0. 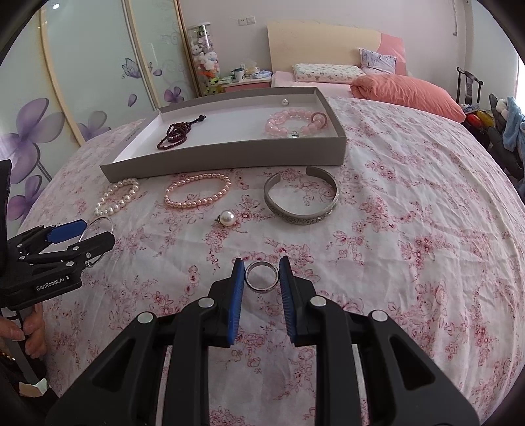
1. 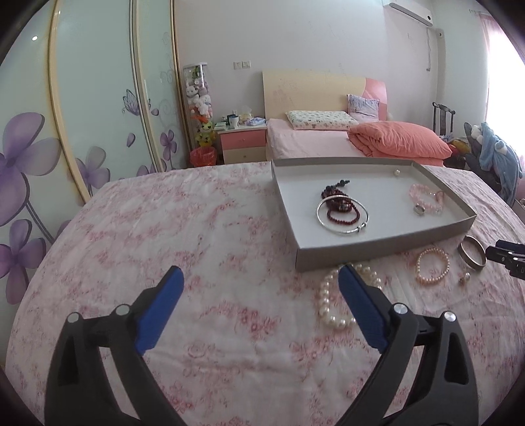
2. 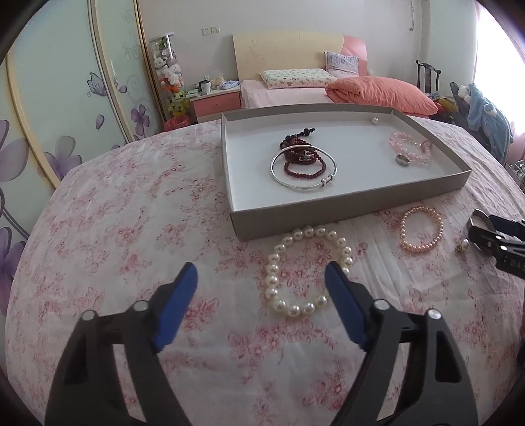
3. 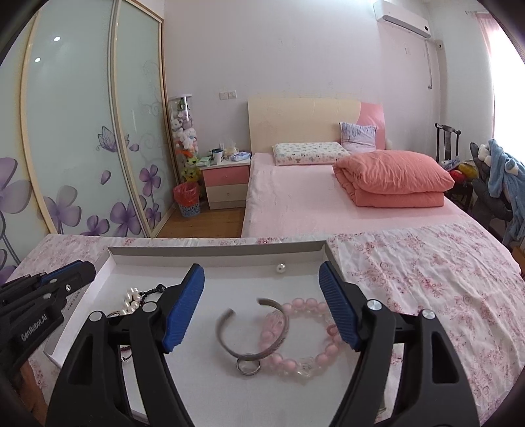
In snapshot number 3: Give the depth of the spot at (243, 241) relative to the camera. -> approximately 0.310 m
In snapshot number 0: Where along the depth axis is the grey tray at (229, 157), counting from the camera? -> approximately 0.203 m
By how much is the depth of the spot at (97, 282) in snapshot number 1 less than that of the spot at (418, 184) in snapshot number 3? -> 0.656 m
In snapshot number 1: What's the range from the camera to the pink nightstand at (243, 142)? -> approximately 1.837 m
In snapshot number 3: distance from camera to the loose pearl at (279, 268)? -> approximately 0.239 m
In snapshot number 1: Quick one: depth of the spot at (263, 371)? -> approximately 0.119 m
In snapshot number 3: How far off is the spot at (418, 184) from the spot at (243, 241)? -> approximately 1.031 m
